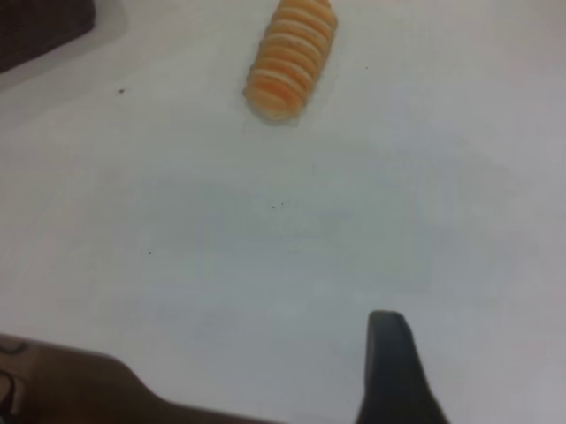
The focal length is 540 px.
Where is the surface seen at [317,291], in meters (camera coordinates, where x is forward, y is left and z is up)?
(0.440, -0.033, -0.061)

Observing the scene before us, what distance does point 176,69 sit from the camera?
538mm

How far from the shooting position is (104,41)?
1.807ft

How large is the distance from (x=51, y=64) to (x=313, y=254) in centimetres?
32.3

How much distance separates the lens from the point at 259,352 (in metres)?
0.418

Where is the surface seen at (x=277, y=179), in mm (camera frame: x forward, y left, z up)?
(485, 1, 33)

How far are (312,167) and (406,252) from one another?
0.372ft

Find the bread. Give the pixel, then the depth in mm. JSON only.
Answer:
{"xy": [292, 57], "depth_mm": 494}

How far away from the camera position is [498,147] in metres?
0.507

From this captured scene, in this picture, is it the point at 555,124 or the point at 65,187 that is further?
the point at 555,124

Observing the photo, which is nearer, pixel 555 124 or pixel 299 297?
pixel 299 297

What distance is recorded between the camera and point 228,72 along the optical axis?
538 millimetres

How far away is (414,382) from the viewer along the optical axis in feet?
0.311

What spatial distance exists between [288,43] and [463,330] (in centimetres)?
29.6

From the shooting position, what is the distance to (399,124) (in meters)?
0.516

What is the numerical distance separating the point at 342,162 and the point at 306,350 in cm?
17.5

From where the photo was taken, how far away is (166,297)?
43.5cm

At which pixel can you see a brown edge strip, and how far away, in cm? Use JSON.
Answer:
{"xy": [62, 389], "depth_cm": 40.4}

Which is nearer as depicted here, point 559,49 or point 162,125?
point 162,125
